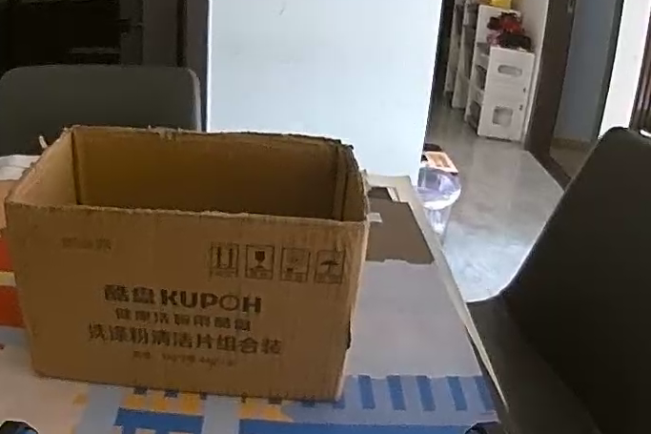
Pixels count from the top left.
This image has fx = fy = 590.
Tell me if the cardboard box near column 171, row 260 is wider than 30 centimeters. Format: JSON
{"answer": false}

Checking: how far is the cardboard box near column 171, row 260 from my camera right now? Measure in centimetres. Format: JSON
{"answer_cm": 36}

